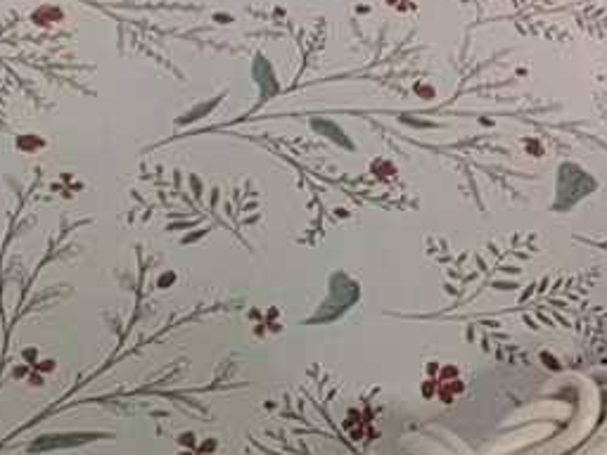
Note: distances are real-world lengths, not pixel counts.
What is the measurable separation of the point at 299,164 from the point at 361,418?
0.108 m

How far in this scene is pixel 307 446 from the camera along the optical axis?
0.266 metres

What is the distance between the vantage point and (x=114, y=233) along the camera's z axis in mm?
295

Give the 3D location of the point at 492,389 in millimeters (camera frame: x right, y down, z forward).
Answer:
(71, 59, 292)

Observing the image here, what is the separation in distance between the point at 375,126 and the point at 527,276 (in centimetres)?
9.0

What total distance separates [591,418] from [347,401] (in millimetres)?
85

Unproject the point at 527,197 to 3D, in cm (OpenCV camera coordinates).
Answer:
(9.7, -1.4, 34.4)

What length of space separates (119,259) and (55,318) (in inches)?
1.30

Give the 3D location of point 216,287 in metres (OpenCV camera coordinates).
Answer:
(-0.031, 0.022, 0.291)

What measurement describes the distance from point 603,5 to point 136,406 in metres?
0.343

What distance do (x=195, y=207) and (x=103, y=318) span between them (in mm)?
58

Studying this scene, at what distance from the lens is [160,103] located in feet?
1.090

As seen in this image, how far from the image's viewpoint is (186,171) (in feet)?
1.036

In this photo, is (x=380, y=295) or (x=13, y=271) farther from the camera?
(x=380, y=295)

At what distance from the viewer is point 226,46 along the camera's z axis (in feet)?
1.170

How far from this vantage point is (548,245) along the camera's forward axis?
0.333 m

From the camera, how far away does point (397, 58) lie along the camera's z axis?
0.374 metres

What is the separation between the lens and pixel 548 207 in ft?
1.128

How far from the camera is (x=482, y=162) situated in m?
0.350
